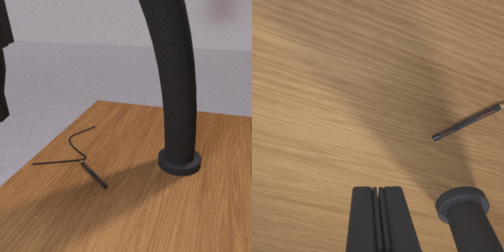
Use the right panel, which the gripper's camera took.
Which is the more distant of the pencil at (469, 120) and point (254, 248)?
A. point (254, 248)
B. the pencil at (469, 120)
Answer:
A
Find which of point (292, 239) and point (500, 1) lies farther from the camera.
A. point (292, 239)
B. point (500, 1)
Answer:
A
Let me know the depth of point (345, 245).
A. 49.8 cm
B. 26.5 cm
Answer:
A
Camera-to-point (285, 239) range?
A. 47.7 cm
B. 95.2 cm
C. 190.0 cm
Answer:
A
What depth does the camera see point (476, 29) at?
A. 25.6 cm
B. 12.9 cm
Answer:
A
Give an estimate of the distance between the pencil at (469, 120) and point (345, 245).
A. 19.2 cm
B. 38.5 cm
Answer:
B
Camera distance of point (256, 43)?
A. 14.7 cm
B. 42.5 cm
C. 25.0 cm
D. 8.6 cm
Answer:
C
